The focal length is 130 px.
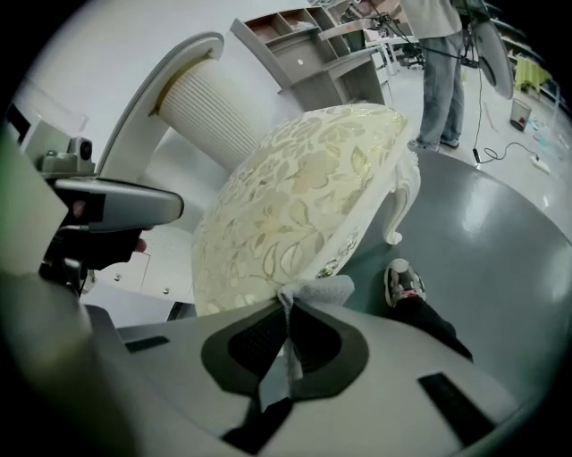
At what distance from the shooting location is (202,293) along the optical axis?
0.480ft

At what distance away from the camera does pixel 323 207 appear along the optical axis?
9.1 centimetres

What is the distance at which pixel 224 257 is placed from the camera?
5.52 inches

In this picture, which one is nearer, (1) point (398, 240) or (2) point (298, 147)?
(2) point (298, 147)

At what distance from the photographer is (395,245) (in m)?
0.379

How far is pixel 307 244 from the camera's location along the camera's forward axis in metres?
0.090

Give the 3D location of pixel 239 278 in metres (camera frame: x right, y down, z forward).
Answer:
(-0.044, 0.042, 0.112)

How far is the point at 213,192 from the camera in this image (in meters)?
0.852

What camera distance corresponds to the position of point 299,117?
0.174 m

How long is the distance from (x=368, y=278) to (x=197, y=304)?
458mm

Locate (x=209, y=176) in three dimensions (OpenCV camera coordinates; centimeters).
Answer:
(-52.9, -37.1, 79.1)

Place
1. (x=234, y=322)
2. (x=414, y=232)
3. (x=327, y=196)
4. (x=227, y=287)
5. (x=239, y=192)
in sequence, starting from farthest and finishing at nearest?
(x=414, y=232), (x=239, y=192), (x=227, y=287), (x=327, y=196), (x=234, y=322)

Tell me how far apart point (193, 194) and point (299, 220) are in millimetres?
963

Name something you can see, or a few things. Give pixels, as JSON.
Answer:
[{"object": "small white cloth", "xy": [321, 289]}]

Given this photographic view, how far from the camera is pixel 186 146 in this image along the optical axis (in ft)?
2.060

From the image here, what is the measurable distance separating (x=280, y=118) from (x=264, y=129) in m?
0.648

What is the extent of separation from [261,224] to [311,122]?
0.143m

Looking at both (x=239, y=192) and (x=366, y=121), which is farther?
(x=239, y=192)
